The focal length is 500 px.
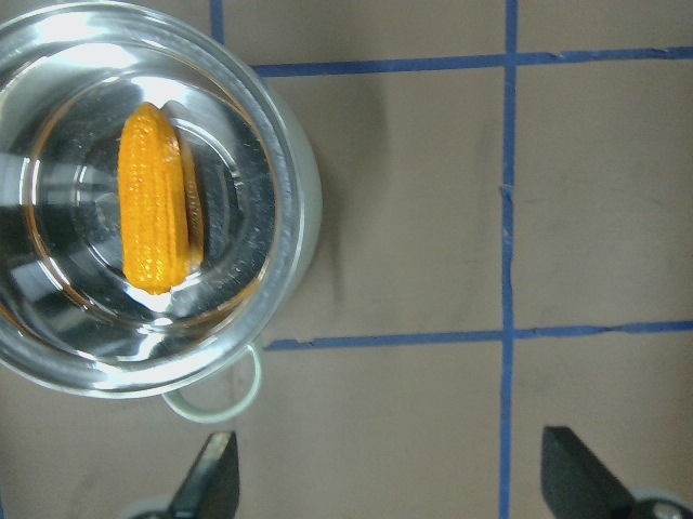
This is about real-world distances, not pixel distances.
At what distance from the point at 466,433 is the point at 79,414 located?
1.157 ft

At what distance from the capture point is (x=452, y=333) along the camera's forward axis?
444mm

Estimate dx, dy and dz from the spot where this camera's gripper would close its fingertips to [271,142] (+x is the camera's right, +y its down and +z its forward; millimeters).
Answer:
(-59, -127, 134)

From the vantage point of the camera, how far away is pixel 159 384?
0.315 metres

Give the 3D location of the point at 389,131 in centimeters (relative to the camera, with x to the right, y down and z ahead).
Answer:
(3.0, -10.4, 41.7)

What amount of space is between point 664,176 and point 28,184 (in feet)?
1.651

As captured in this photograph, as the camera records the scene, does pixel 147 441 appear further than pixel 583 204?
Yes

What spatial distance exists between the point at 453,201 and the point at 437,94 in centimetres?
8.9

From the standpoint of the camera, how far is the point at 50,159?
0.364 m

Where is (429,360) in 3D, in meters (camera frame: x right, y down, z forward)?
(0.068, 0.094, 0.448)

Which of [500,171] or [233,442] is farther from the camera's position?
[500,171]

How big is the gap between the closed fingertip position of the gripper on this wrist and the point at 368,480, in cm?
34.0

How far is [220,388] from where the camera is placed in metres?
0.451

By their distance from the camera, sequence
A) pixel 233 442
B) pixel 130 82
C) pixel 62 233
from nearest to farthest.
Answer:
pixel 233 442
pixel 130 82
pixel 62 233

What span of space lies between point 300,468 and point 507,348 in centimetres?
21.9

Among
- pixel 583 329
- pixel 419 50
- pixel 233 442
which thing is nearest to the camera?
pixel 233 442

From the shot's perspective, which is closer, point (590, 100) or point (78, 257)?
point (78, 257)

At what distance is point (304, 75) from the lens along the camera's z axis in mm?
409

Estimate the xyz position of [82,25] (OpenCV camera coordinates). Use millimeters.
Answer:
(-157, -134, 289)

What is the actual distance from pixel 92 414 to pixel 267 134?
1.074 ft

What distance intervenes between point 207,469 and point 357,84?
350mm

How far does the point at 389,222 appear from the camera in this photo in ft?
1.407

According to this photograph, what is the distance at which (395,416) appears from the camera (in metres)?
0.456

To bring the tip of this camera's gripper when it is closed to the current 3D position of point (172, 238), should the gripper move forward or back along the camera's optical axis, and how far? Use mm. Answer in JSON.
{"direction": "forward", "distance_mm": 186}

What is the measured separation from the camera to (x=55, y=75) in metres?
0.321

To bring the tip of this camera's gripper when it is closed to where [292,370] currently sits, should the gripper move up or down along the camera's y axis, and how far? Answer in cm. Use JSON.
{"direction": "down", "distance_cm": 4.3}

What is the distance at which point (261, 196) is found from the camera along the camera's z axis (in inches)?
14.62
